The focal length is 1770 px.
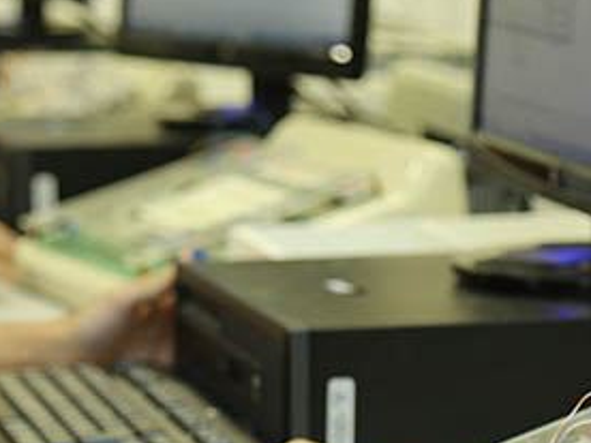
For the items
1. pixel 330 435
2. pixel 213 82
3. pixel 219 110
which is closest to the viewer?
pixel 330 435

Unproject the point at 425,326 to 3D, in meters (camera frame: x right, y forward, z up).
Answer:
(0.10, 1.39, -0.08)

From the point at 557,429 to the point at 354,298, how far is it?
38 centimetres

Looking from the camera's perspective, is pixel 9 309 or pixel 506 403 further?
pixel 9 309

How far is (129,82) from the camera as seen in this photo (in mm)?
3024

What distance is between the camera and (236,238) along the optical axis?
178 centimetres

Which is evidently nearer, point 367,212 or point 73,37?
point 367,212

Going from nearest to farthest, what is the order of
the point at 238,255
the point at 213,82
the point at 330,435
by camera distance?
the point at 330,435, the point at 238,255, the point at 213,82

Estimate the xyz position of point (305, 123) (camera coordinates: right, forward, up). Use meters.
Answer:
(0.01, 2.20, 0.12)

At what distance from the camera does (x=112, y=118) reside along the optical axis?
2537mm

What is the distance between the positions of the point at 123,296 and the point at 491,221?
0.38 metres

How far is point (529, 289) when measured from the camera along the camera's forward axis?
150cm

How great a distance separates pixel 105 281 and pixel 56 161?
1.44ft

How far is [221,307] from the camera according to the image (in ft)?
5.06

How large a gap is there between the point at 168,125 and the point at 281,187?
1.42 ft

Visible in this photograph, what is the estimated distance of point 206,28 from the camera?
2.44 meters

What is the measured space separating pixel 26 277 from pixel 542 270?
764 millimetres

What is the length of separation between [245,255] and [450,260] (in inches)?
9.8

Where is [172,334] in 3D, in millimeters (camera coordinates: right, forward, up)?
(-123, 1768, -113)

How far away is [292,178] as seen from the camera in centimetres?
205

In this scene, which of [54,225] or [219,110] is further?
[219,110]

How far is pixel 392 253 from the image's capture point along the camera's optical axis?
5.50 ft

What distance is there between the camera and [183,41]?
2.47 metres
